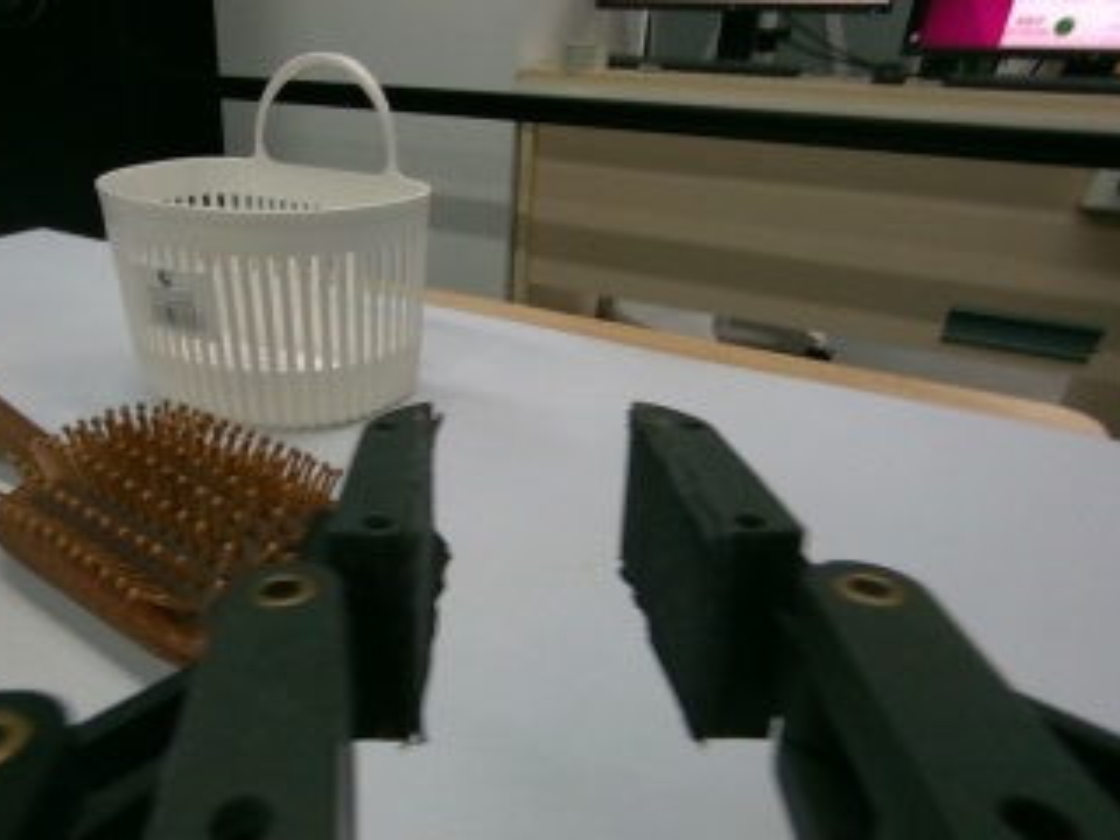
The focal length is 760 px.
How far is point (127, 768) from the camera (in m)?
0.064
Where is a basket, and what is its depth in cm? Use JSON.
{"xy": [271, 253], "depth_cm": 30.3}
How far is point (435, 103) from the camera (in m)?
1.207
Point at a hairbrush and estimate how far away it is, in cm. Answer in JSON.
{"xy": [155, 502], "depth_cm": 23.9}
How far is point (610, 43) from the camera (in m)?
1.857
